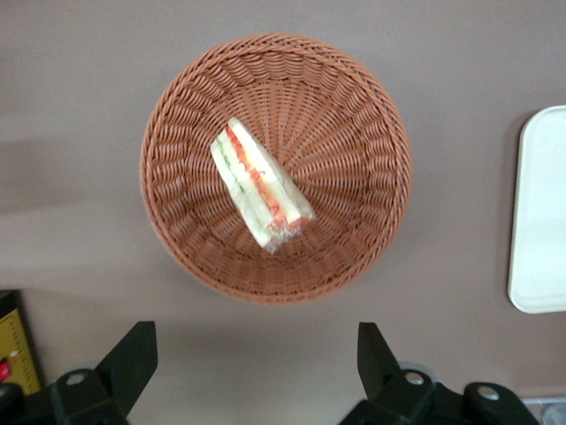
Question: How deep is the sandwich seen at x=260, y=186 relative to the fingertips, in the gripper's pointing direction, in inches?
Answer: 6.8 inches

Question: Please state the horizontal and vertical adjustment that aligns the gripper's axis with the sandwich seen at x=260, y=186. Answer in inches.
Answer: Left 0.4 inches, then up 2.1 inches

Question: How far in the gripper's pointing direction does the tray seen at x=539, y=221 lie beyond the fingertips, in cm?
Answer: 27.3 centimeters

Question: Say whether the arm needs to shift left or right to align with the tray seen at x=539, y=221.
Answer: Right

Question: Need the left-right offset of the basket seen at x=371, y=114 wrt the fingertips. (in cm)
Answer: Right 10.4 centimeters

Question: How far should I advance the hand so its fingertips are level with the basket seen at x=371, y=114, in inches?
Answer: 8.6 inches

